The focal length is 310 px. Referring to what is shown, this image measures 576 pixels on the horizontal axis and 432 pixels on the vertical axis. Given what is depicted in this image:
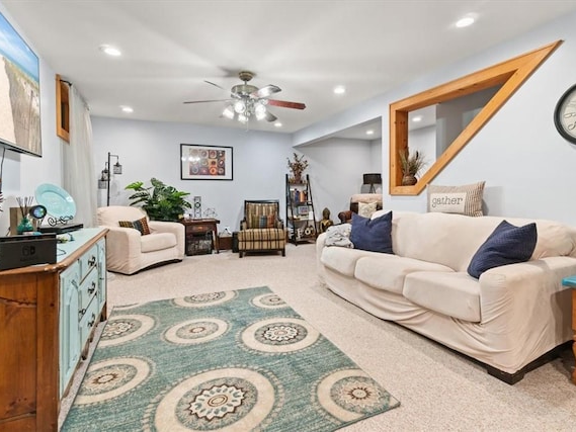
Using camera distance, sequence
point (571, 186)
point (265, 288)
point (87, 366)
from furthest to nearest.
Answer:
point (265, 288)
point (571, 186)
point (87, 366)

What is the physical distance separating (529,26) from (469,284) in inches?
89.2

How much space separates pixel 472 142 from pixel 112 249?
15.0 ft

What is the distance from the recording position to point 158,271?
14.6 ft

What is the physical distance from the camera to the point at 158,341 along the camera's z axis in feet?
7.62

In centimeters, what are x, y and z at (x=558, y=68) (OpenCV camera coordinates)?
(216, -118, 242)

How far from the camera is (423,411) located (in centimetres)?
153

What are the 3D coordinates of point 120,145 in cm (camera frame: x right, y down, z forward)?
(-300, -127, 565)

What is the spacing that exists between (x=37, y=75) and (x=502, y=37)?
163 inches

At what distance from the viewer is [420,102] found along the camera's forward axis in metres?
3.66

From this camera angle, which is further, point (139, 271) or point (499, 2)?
point (139, 271)

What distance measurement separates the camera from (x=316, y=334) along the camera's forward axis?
2383mm

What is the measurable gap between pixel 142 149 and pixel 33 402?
515 cm

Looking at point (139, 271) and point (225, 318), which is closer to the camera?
point (225, 318)

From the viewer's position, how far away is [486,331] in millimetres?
1807

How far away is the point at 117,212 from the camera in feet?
15.9

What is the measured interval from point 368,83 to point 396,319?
2.85 m

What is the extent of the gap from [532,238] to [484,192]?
1.12 m

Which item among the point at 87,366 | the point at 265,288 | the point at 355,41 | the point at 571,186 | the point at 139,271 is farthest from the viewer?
the point at 139,271

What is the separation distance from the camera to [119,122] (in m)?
5.63

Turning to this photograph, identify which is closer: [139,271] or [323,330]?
[323,330]

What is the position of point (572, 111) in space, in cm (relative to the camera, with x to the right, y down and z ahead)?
(219, -80, 233)

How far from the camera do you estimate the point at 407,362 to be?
1.98 meters
